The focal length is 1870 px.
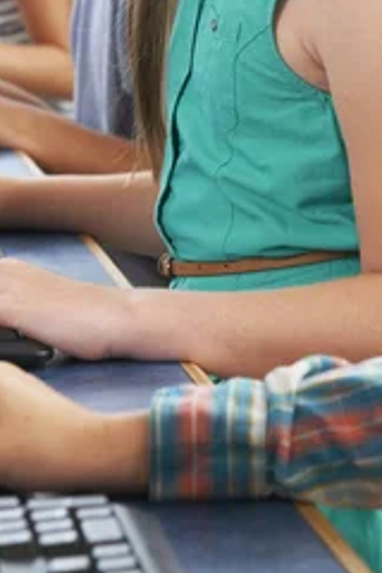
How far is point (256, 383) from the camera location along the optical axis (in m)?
0.89

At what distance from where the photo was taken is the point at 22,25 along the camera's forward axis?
248 cm

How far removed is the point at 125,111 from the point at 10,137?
137mm

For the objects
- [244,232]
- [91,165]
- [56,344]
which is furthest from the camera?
[91,165]

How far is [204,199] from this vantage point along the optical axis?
1321 millimetres

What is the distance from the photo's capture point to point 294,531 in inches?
32.5

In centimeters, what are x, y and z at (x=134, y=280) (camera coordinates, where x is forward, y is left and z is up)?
(173, 5, 1)

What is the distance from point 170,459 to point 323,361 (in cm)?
9

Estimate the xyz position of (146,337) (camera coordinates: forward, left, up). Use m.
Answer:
(1.08, 0.03, -0.03)

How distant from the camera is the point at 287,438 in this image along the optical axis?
33.8 inches

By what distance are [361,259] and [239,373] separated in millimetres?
125

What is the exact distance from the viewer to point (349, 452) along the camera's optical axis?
0.86 metres

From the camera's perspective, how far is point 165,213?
1.37m

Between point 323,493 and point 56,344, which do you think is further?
point 56,344

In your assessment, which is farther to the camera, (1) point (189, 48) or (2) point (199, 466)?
(1) point (189, 48)

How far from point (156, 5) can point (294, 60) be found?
0.29 metres

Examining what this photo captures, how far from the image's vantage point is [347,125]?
117 centimetres

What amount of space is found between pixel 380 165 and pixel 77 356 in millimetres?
230

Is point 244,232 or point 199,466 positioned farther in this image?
point 244,232

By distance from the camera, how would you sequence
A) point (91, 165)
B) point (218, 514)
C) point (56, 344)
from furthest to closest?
point (91, 165) → point (56, 344) → point (218, 514)

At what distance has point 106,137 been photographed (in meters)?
1.77

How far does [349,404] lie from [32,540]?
0.58ft

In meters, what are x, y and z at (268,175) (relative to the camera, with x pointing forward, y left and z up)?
(1.27, -0.05, 0.08)
